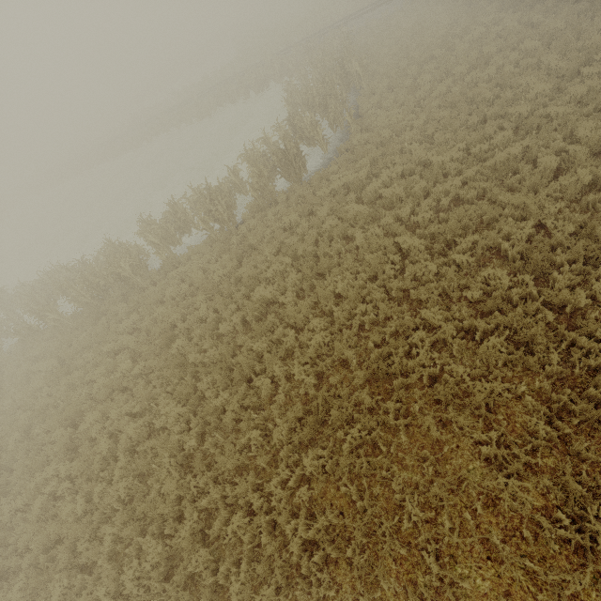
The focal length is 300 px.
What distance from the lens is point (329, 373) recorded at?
7.76 meters

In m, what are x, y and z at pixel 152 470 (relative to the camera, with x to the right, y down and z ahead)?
(-4.06, 4.68, 8.26)

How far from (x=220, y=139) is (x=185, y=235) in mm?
13310

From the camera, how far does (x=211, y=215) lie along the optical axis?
14.6 metres

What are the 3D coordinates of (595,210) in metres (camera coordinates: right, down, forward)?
(7.37, -2.24, 7.50)

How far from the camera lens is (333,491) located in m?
6.23

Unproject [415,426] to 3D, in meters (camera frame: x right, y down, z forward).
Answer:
(2.43, 2.66, 6.34)

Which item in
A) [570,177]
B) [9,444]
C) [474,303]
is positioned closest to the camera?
[474,303]

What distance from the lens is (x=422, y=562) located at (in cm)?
510

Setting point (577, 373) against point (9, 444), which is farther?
point (9, 444)

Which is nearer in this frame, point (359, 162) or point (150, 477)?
point (150, 477)

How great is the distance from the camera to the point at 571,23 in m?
12.0

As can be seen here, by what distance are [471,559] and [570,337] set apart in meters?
4.44

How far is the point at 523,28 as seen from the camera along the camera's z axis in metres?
13.0

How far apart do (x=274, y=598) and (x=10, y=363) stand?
16.9m

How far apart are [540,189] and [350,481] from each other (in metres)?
8.95

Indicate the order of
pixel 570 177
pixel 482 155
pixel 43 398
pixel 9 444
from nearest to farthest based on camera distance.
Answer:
1. pixel 570 177
2. pixel 482 155
3. pixel 9 444
4. pixel 43 398

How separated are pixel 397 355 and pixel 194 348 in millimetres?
6740

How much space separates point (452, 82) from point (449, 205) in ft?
27.5

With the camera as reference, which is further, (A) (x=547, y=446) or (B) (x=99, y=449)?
(B) (x=99, y=449)

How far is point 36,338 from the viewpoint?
15.0 m
